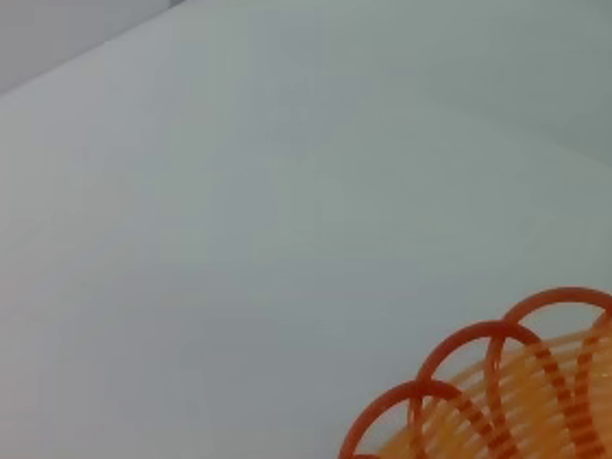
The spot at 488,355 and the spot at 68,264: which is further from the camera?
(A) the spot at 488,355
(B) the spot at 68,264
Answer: (B) the spot at 68,264
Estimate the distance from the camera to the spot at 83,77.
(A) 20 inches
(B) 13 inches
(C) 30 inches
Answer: (A) 20 inches
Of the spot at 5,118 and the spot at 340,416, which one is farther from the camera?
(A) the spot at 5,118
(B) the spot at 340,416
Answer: (A) the spot at 5,118
